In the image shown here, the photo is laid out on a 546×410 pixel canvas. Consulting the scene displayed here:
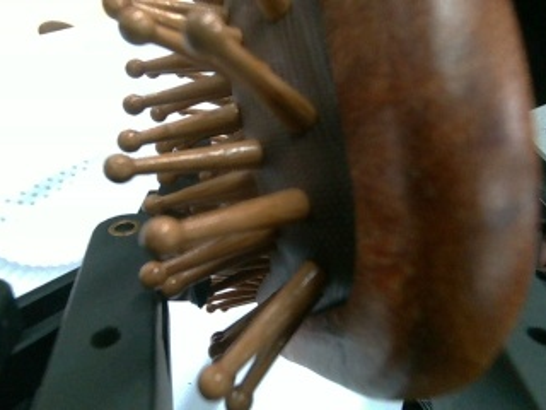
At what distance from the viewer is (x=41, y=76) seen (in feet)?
1.116

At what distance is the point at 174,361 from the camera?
25.9 cm

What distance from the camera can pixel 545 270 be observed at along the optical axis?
25.2 centimetres

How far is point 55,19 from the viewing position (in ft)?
1.322

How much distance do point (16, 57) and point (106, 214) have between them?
0.193 meters

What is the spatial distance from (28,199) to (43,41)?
195 millimetres

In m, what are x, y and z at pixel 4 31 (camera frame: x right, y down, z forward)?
(-0.273, -0.176, 0.358)

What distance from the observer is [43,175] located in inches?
11.26

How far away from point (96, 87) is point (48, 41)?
73 mm

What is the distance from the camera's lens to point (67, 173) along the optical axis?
296mm

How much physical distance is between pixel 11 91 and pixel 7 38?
0.274 feet

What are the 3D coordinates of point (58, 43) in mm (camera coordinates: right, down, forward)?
(-225, -169, 373)

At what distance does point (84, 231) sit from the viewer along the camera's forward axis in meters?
0.274

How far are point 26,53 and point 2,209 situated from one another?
181 mm

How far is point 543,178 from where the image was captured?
9.91 inches

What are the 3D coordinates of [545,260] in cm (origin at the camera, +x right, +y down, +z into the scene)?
(17.6, 3.6, 25.0)

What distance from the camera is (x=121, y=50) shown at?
0.413 metres
